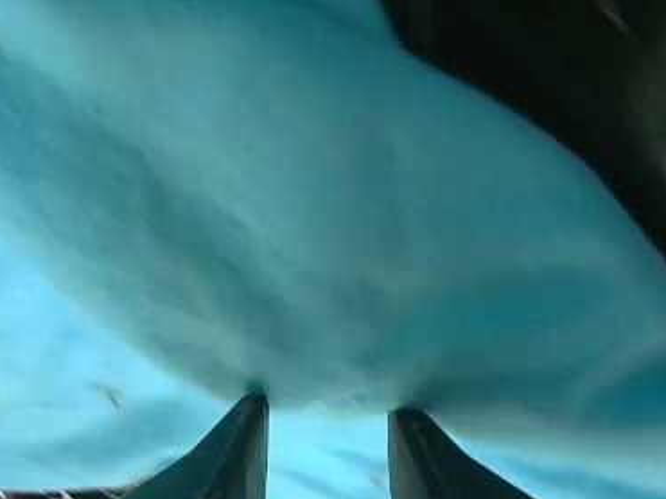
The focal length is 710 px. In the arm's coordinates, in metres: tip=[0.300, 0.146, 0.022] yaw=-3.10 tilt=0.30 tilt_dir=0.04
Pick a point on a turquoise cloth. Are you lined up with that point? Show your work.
Turquoise cloth: pixel (108, 166)
Going straight down, the gripper lands at: (328, 405)
Error right in the picture ≈ -0.041 m
Error up in the picture ≈ 0.050 m
Picture right, in the arm's axes = (cos(yaw), sin(yaw)) = (cos(-3.10), sin(-3.10)) = (-0.999, -0.042)
Picture up, in the arm's axes = (-sin(yaw), cos(yaw)) = (0.042, -0.999)
Move = error right × picture right + error up × picture up = -0.041 × (-0.999, -0.042) + 0.050 × (0.042, -0.999) = (0.043, -0.048) m
New position = tip + move = (0.300, 0.146) + (0.043, -0.048) = (0.343, 0.098) m
Distance to move = √(0.043² + (-0.048)²) = 0.064 m
Lined up (within 0.02 m)? 0.064 ≥ 0.02, so no
